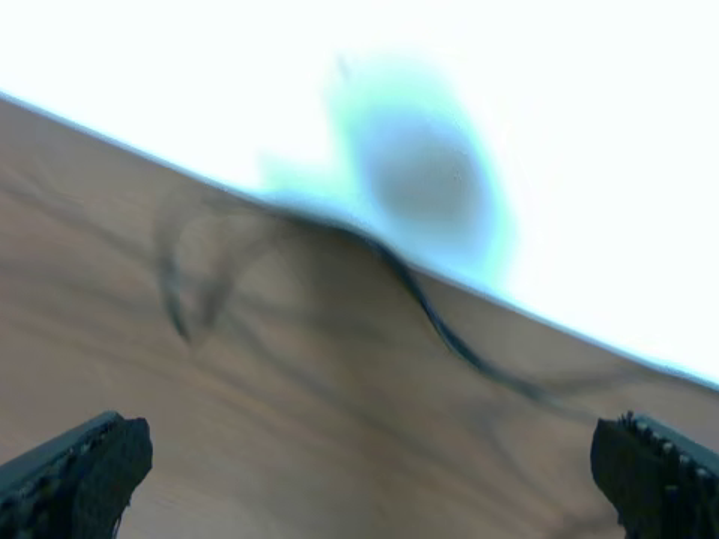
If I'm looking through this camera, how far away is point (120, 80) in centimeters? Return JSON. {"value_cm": 34.0}
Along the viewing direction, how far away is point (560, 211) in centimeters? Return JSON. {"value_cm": 28.5}
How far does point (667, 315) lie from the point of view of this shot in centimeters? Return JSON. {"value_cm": 33.1}
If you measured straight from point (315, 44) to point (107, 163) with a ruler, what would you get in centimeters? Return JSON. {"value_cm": 24.0}
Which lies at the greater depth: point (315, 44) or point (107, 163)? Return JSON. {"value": "point (107, 163)"}
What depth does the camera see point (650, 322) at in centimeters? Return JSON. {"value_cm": 34.6}
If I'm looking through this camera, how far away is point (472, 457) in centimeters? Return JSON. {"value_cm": 34.4}
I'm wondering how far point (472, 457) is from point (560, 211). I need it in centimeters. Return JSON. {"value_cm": 18.3}
